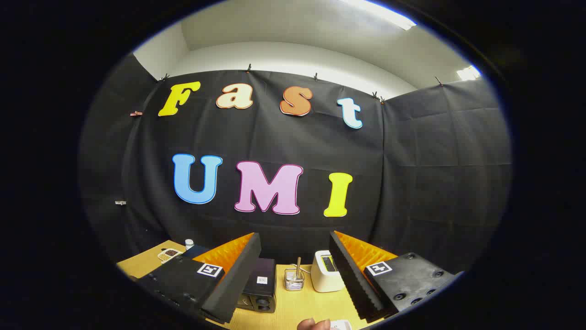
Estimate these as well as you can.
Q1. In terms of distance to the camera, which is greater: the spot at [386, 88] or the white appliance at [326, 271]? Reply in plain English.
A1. The spot at [386, 88] is further.

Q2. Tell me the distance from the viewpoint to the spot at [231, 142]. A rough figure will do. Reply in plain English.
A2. I'd estimate 793 mm.

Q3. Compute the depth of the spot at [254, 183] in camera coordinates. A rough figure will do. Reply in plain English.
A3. Estimated at 796 mm.

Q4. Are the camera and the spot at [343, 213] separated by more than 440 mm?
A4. yes

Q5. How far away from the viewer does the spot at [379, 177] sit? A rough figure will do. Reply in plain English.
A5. Estimated at 1000 mm.

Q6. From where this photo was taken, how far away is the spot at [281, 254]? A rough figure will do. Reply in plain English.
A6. Estimated at 778 mm.

